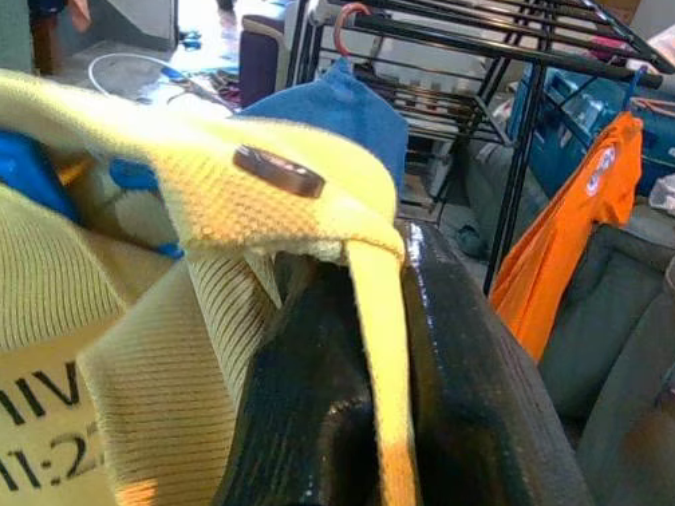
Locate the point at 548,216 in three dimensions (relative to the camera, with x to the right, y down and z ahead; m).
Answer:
(0.337, -0.060, 0.866)

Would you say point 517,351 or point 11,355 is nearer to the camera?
point 517,351

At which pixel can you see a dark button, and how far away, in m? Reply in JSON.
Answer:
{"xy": [277, 172], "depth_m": 0.064}

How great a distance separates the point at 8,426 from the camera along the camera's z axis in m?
0.13

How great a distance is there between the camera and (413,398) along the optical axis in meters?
0.06

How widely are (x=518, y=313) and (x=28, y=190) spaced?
0.85 m

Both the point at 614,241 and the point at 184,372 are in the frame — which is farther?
the point at 614,241

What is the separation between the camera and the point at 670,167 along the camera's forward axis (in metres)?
1.15

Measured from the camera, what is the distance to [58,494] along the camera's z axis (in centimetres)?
13.6

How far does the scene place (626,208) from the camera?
99.1cm

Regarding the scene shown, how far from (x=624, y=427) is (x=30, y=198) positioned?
3.575 feet

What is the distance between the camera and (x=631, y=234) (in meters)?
1.07

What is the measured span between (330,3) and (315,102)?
13.0 cm

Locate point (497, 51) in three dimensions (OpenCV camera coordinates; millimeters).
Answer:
(227, -286, 757)

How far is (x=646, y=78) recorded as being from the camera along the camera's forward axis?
74.7 centimetres

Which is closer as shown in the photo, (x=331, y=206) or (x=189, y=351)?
(x=331, y=206)

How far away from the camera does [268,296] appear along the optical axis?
79 mm
